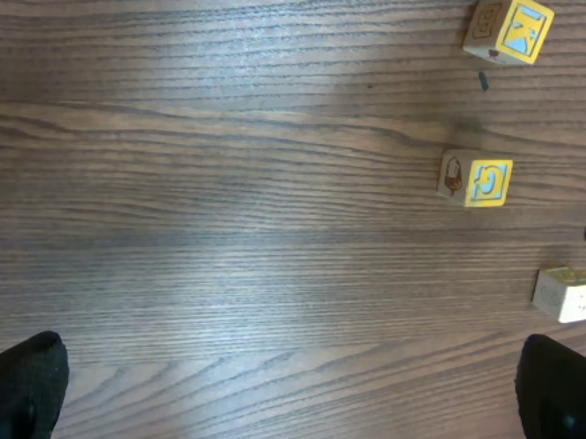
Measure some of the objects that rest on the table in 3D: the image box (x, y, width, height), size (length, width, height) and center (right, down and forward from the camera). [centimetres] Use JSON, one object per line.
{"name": "wooden alphabet block", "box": [438, 149, 75, 59], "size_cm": [3.2, 2.9, 3.1], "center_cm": [11.5, -2.8, 27.8]}

